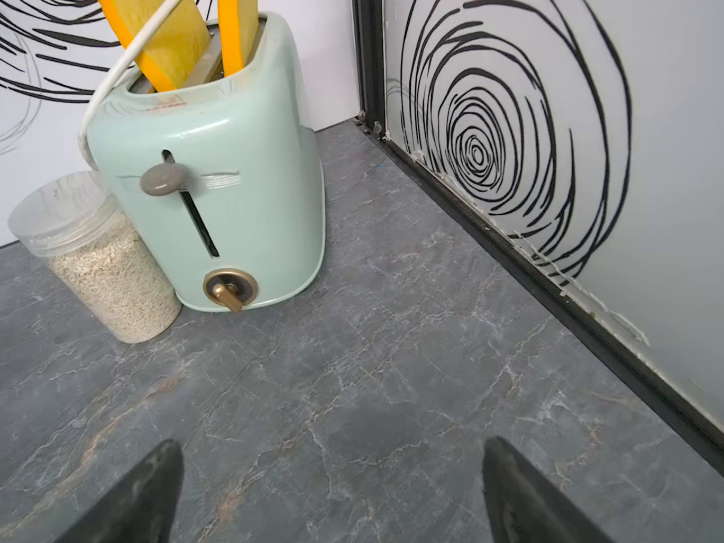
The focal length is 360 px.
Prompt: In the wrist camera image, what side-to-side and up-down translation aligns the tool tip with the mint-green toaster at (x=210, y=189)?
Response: Move 7.5 cm left and 2.2 cm up to align with the mint-green toaster at (x=210, y=189).

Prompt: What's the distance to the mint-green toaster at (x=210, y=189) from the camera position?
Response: The camera is 21.2 cm from the mint-green toaster at (x=210, y=189).

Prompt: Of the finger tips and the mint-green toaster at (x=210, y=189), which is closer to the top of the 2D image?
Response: The mint-green toaster at (x=210, y=189) is closer to the top edge than the finger tips.

